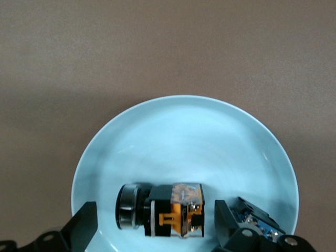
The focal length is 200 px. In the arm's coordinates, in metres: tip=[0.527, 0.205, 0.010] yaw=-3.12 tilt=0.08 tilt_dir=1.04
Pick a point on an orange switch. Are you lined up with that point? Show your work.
Orange switch: pixel (163, 210)
Spot straight below the gripper: (156, 205)
Offset right in the image ~ 0.007 m
Offset up in the image ~ 0.005 m (measured in the arm's xy plane; from this camera angle, the point appears below the landing spot)
Image right, in the arm's axes = (cos(yaw), sin(yaw)) = (cos(-3.12), sin(-3.12)) = (-1.000, -0.022)
Image up, in the arm's axes = (-sin(yaw), cos(yaw)) = (0.022, -1.000)
Move = offset right * image right + offset up * image up = 0.007 * (-1.000, -0.022) + 0.005 * (0.022, -1.000) = (-0.007, -0.005) m
Goal = tip + move = (0.527, 0.205) + (-0.007, -0.005) = (0.520, 0.200) m
Length of the move = sqrt((-0.007)**2 + (-0.005)**2) = 0.009 m
Lined up (within 0.02 m)? 0.009 < 0.02, so yes
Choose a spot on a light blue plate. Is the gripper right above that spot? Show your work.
Light blue plate: pixel (183, 136)
Spot straight below the gripper: (156, 205)
Offset right in the image ~ 0.022 m
Offset up in the image ~ 0.054 m
Image right, in the arm's axes = (cos(yaw), sin(yaw)) = (cos(-3.12), sin(-3.12)) = (-1.000, -0.022)
Image up, in the arm's axes = (-sin(yaw), cos(yaw)) = (0.022, -1.000)
Move = offset right * image right + offset up * image up = 0.022 * (-1.000, -0.022) + 0.054 * (0.022, -1.000) = (-0.021, -0.054) m
Goal = tip + move = (0.527, 0.205) + (-0.021, -0.054) = (0.506, 0.151) m
Length of the move = sqrt((-0.021)**2 + (-0.054)**2) = 0.058 m
Lined up (within 0.02 m)? 0.058 >= 0.02, so no
